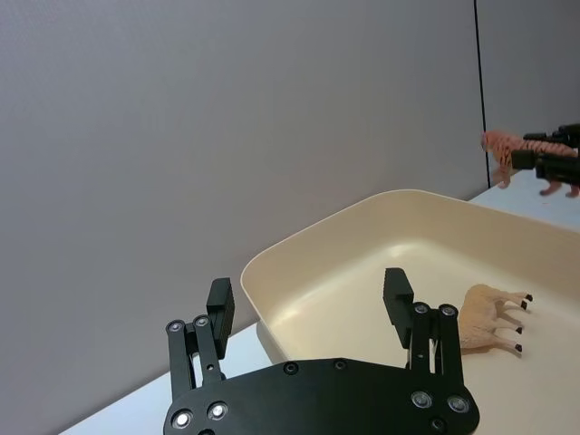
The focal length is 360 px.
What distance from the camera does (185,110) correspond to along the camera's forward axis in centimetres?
33.5

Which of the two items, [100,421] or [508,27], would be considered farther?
[508,27]

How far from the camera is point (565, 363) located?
0.940ft

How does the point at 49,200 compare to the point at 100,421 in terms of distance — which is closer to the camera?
the point at 49,200

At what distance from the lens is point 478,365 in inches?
11.77

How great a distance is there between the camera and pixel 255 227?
40.1 cm

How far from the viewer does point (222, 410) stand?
111mm

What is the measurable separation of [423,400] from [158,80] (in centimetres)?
31.7

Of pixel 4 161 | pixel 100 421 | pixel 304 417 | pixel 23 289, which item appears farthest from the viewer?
pixel 100 421

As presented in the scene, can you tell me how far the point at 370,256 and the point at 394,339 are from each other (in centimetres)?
13.6

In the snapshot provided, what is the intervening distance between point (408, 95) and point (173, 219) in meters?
0.32

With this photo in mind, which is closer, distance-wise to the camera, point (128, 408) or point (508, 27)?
point (128, 408)

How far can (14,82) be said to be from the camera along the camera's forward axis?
27.3 cm

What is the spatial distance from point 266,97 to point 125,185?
0.536 feet

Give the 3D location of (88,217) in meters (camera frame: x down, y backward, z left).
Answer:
(0.004, -0.321, 0.184)

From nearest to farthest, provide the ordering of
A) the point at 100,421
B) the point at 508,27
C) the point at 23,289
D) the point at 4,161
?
the point at 4,161 → the point at 23,289 → the point at 100,421 → the point at 508,27

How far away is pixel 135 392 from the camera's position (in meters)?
0.37

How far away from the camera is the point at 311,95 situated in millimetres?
390

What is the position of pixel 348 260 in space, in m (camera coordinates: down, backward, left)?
(0.061, -0.453, -0.072)

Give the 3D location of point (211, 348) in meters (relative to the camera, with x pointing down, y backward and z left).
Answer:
(0.056, -0.145, 0.033)

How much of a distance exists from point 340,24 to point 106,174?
0.934 feet

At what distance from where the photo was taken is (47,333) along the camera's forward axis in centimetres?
32.9

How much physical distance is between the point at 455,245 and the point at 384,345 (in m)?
0.15
